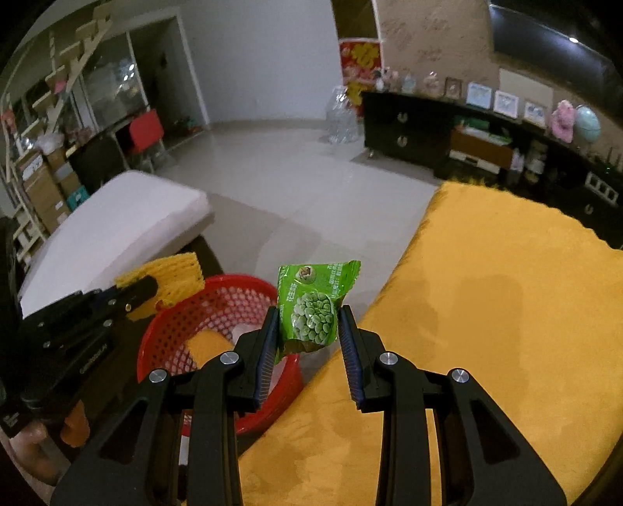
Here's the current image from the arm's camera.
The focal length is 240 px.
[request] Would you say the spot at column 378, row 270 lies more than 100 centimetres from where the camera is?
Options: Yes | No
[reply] No
